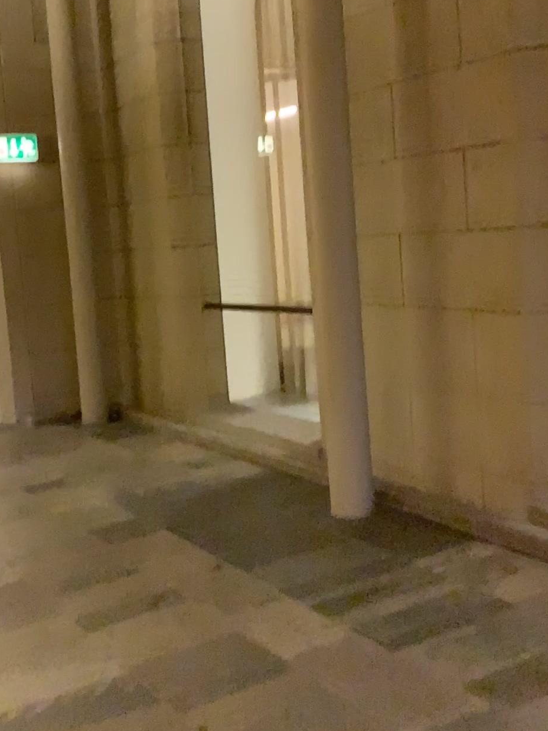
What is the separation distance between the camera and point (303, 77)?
4.44 m

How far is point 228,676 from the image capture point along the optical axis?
126 inches

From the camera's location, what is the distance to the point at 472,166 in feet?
14.6

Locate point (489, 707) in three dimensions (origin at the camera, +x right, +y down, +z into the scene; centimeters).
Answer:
(64, 101, 292)

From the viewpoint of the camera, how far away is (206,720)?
2.91 meters

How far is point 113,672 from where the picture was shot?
129 inches

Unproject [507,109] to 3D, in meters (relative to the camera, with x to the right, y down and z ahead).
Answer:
(1.05, -1.15, 4.22)

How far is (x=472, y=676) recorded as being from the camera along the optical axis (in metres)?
3.11

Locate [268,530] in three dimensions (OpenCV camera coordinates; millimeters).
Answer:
(-30, 798, 4674)

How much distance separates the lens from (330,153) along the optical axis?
454cm

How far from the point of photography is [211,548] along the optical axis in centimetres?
446

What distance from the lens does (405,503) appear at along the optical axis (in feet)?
16.7
